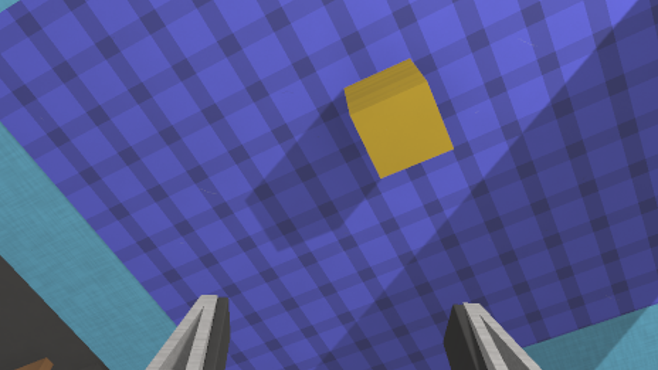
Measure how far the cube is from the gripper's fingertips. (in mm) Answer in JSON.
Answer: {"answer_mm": 112}
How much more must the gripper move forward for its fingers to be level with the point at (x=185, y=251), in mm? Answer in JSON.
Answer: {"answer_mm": 135}
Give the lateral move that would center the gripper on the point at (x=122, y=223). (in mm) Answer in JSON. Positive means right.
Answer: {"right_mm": -104}
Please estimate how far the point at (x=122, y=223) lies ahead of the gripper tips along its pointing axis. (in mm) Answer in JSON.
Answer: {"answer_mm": 136}
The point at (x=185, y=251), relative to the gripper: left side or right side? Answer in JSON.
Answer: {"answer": "left"}
